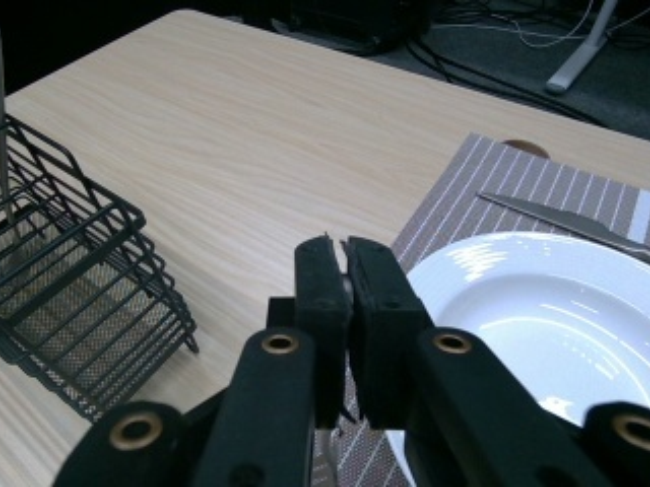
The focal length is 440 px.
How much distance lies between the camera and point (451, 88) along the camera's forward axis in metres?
0.50

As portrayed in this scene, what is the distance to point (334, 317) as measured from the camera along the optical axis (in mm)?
78

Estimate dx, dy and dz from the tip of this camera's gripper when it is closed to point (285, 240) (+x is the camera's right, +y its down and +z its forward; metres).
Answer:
(-0.035, -0.009, 0.246)

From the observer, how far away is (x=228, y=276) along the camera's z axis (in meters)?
0.34

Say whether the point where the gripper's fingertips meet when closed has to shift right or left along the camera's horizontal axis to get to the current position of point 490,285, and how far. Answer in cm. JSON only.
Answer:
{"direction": "right", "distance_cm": 10.7}

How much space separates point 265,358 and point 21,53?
132.8 cm

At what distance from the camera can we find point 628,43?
1.79 metres

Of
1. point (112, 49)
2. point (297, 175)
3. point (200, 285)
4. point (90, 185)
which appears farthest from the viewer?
point (112, 49)

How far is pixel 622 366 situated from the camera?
0.918 ft

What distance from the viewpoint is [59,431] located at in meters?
0.26

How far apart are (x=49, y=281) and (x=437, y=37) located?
186.1cm

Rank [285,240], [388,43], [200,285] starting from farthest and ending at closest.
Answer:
[388,43], [285,240], [200,285]

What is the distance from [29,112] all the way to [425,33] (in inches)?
66.43

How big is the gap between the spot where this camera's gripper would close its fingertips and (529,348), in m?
0.23

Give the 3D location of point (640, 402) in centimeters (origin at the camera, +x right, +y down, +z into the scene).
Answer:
(18.4, 9.3, 26.7)

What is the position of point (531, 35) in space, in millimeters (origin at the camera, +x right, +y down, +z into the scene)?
(831, -843, 1824)

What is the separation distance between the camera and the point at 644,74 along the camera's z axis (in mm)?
1648

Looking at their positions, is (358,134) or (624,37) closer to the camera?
(358,134)

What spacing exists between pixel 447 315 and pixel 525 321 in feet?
0.19

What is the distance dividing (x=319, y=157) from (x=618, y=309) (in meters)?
0.27

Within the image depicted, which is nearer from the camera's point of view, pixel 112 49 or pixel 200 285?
pixel 200 285

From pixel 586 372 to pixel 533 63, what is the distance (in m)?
1.71

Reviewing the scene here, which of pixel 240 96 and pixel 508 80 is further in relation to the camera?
pixel 508 80

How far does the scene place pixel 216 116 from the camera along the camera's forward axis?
473 millimetres

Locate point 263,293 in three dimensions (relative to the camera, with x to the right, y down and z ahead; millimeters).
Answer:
(-46, 37, 326)

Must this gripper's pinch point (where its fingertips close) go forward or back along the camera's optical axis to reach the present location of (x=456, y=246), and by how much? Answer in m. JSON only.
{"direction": "forward", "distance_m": 0.192}

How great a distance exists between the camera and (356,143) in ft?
1.44
